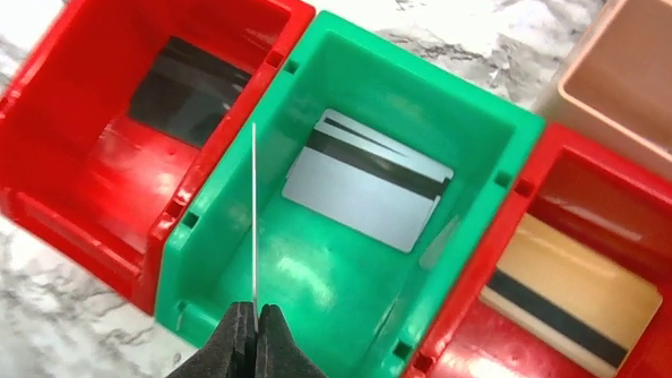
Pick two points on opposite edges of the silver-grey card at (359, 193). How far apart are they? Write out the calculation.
Real size ≈ 6.2 cm
Opposite edges: (344, 225), (388, 137)
Apparent size = √((388 - 344)² + (225 - 137)²) = 98 px
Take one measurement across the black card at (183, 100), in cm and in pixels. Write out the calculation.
Real size ≈ 6.1 cm
Opposite edges: (167, 134), (208, 53)
Apparent size = √((208 - 167)² + (134 - 53)²) = 91 px
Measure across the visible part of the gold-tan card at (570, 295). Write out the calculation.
Real size ≈ 5.9 cm
Opposite edges: (542, 340), (597, 252)
Apparent size = √((597 - 542)² + (340 - 252)²) = 104 px
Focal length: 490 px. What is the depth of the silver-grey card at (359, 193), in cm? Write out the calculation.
Distance from the camera = focal length × real size / apparent size = 490 × 6.2 / 98 = 31.0 cm
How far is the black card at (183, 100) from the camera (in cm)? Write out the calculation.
Distance from the camera = focal length × real size / apparent size = 490 × 6.1 / 91 = 32.8 cm
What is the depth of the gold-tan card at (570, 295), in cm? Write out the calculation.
Distance from the camera = focal length × real size / apparent size = 490 × 5.9 / 104 = 27.8 cm
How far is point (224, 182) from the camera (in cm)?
23.2
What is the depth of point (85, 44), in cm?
27.4
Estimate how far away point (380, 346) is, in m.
0.238
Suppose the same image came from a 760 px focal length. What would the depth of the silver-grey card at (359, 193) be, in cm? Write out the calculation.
Distance from the camera = focal length × real size / apparent size = 760 × 6.2 / 98 = 48.1 cm
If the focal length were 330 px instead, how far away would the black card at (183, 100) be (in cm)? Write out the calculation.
Distance from the camera = focal length × real size / apparent size = 330 × 6.1 / 91 = 22.1 cm
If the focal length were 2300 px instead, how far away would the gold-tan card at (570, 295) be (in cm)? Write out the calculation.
Distance from the camera = focal length × real size / apparent size = 2300 × 5.9 / 104 = 130.5 cm
